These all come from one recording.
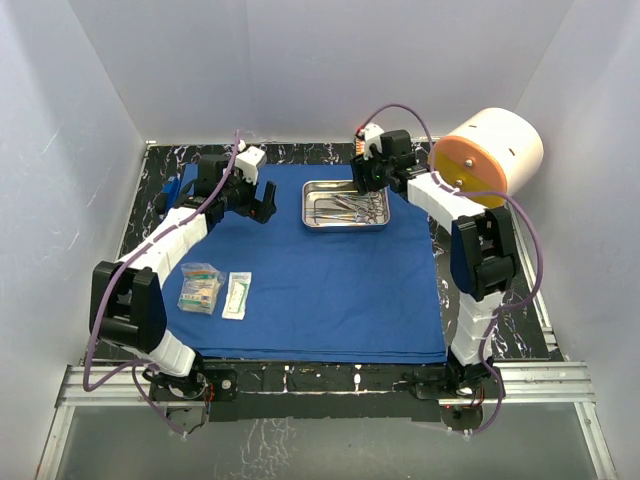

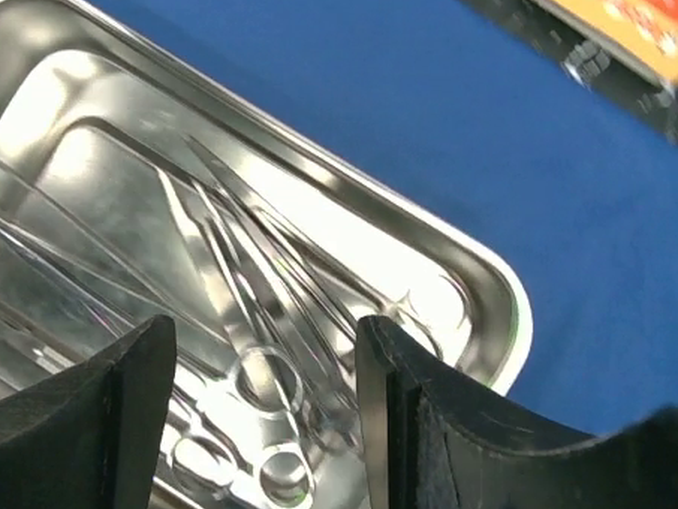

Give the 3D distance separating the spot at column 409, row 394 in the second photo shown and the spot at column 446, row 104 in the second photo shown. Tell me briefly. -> Close to 19.1 cm.
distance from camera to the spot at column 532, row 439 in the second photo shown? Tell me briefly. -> 6.9 cm.
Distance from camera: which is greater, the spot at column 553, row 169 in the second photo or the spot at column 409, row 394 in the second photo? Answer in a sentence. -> The farther one is the spot at column 553, row 169 in the second photo.
